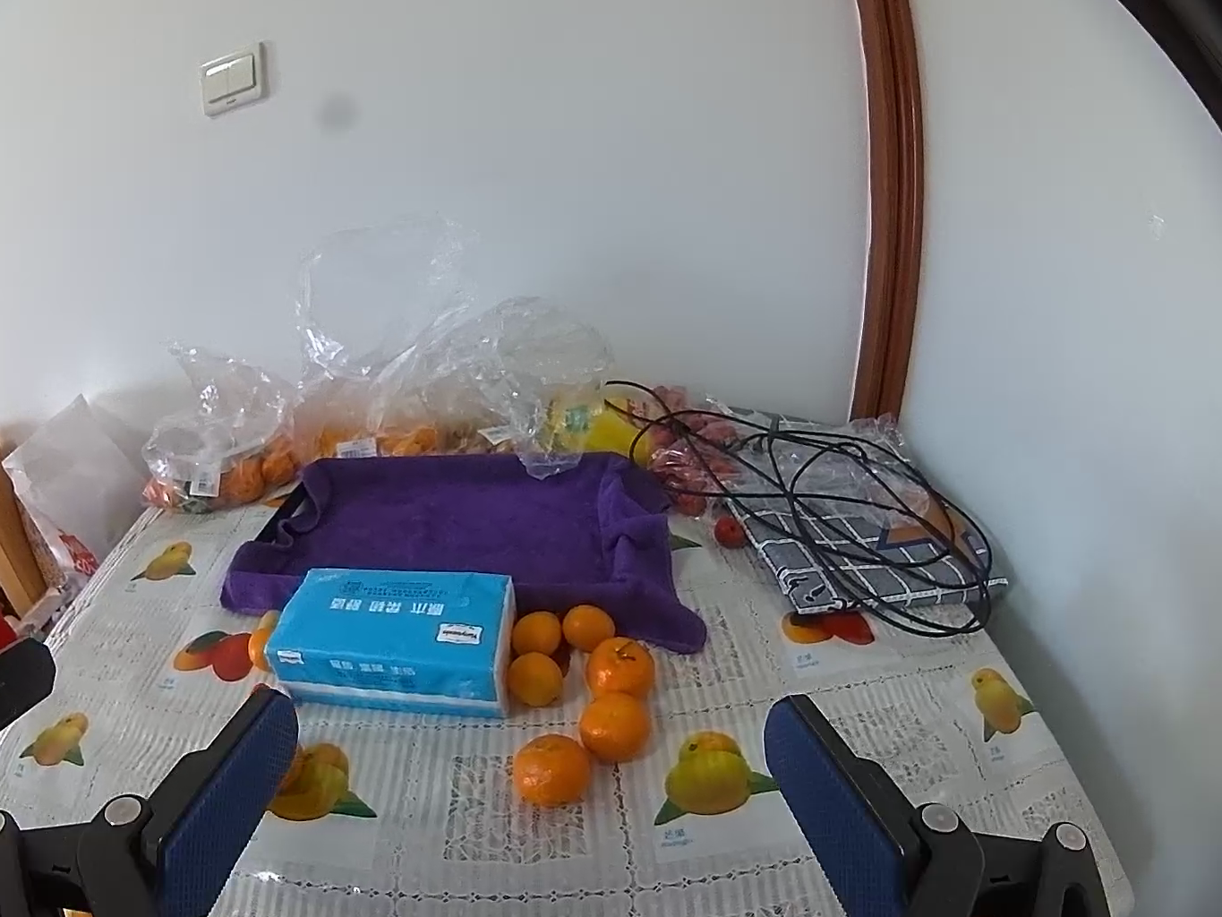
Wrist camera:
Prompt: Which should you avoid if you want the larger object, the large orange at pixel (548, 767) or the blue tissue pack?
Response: the large orange

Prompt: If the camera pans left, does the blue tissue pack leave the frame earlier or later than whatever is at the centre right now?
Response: later

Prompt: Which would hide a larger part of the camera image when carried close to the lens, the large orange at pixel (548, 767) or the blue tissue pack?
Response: the blue tissue pack

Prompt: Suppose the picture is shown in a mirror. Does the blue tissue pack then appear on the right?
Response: yes

